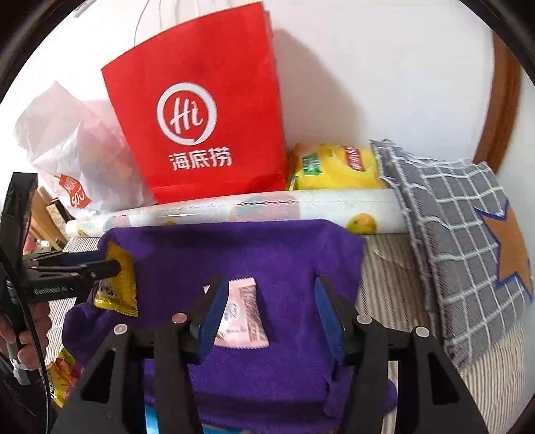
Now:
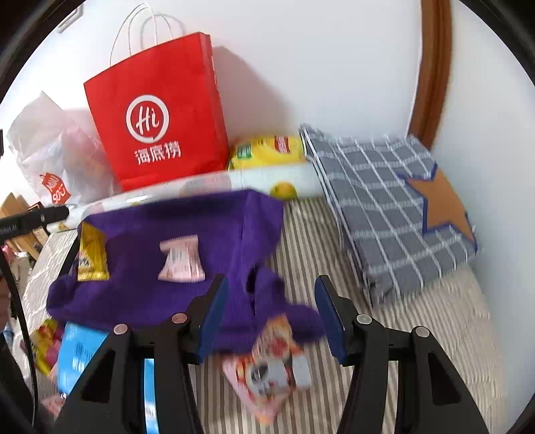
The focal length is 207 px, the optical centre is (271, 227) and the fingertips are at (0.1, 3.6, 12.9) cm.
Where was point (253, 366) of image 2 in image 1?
out of view
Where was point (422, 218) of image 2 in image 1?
[496, 266]
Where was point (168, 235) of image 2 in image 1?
[214, 272]
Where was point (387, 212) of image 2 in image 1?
[468, 259]
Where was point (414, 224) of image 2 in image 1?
[490, 275]
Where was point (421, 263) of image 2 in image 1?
[492, 323]
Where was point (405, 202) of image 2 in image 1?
[483, 247]
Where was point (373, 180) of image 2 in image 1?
[456, 217]
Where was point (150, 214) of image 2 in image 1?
[191, 239]
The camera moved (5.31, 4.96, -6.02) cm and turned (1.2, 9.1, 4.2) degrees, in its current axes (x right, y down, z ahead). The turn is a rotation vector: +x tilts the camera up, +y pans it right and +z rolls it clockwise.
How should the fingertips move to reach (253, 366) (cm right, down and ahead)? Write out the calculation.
In image 1: out of view, so can't triangulate
Estimated depth ≈ 11.5 cm
Right of the camera ≈ -1.2 cm
Down from the camera ≈ 9.3 cm
Offset = (right, down, depth) - fingertips = (-1.2, 9.3, 11.5) - (0.1, 3.6, 12.9) = (-1.3, 5.7, -1.4) cm
Between the fingers? no
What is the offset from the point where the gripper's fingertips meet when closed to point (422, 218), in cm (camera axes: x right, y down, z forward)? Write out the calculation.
In image 1: (496, 266)
Lens distortion: too large to triangulate
Estimated depth ≈ 24.7 cm
Right of the camera ≈ 22.5 cm
Down from the camera ≈ -1.3 cm
Offset = (right, down, depth) - fingertips = (22.5, -1.3, 24.7) - (0.1, 3.6, 12.9) = (22.4, -4.9, 11.8) cm
Between the fingers? no
